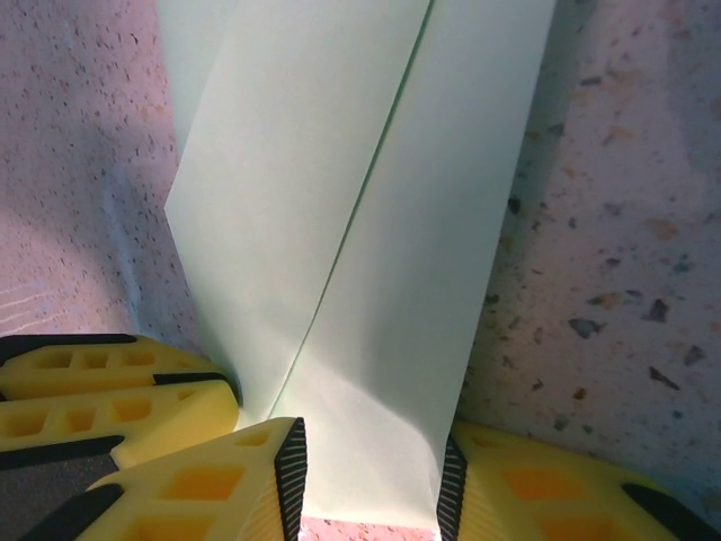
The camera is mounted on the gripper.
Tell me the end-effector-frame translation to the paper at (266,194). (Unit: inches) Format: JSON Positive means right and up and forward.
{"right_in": -0.9, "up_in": 1.7, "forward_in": 1.2}
